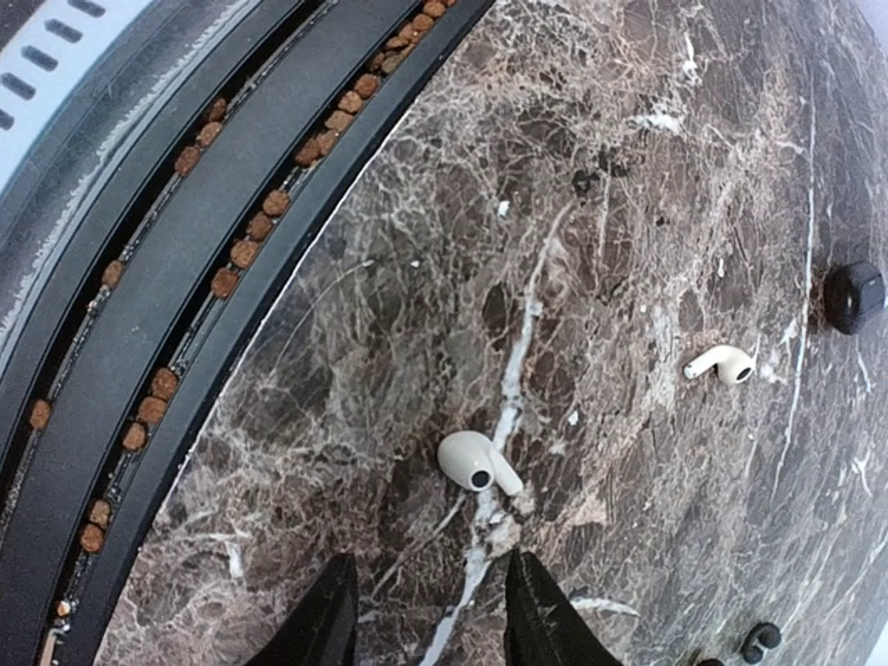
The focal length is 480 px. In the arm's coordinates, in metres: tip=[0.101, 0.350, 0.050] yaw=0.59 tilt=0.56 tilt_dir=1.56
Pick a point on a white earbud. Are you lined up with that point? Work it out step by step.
White earbud: pixel (731, 361)
Going straight down, the gripper lands at: (388, 514)
Gap right in the picture: about 0.132 m
Gap up in the picture: about 0.041 m
Picture right, in the arm's axes = (cos(yaw), sin(yaw)) = (cos(0.59), sin(0.59)) = (0.831, 0.556)
Picture up, in the arm's axes = (-sin(yaw), cos(yaw)) = (-0.556, 0.831)
Move = gap right * picture right + gap up * picture up = 0.132 * (0.831, 0.556) + 0.041 * (-0.556, 0.831) = (0.087, 0.107) m
Target = tip + move = (0.101, 0.350) + (0.087, 0.107) = (0.188, 0.457) m
Length of the move = sqrt(0.087^2 + 0.107^2) = 0.138 m
Lined up (within 0.02 m)? 0.138 >= 0.02, so no
